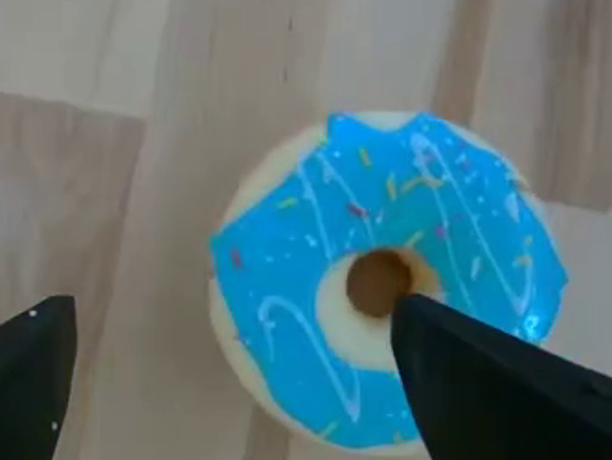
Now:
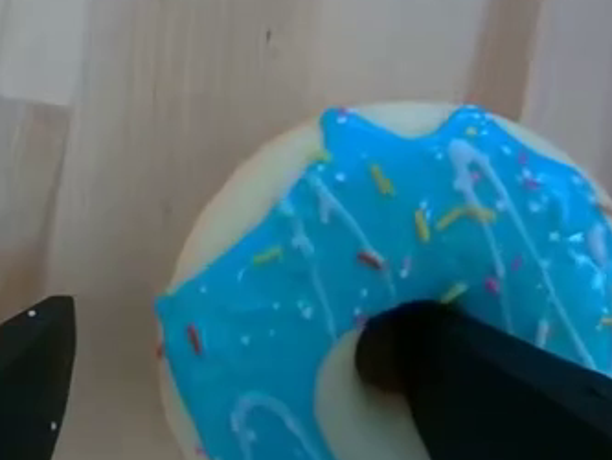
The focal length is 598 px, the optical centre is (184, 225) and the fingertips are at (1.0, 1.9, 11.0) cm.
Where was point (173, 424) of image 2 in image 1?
[216, 322]
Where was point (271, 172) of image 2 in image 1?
[290, 151]
